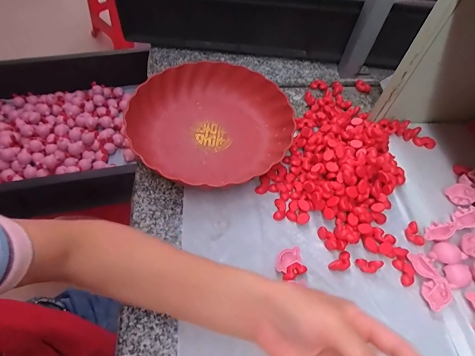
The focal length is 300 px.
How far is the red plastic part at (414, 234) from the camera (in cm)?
39.3
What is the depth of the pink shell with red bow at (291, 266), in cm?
36.4
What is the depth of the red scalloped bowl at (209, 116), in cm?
46.9
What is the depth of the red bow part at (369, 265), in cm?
36.7
